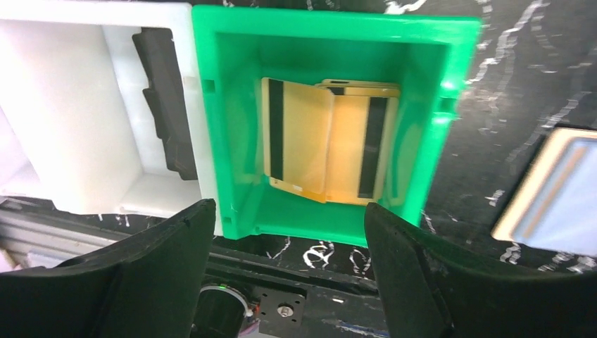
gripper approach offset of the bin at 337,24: 4.1 cm
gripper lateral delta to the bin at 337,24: Right 2.0 cm
